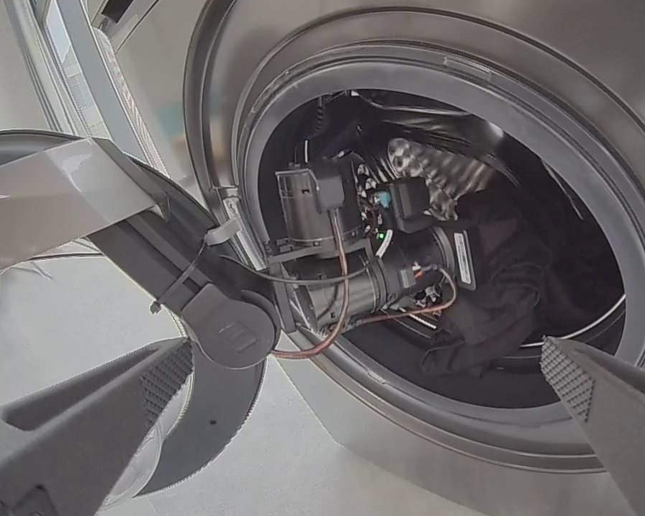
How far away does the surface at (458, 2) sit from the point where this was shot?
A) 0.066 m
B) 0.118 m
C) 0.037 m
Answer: B
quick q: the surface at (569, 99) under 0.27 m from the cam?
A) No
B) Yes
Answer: B
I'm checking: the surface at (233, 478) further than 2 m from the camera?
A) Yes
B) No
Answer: B
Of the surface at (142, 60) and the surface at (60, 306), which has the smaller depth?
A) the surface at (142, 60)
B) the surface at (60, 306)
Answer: A
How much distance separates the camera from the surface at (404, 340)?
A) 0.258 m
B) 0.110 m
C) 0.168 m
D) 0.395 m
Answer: D
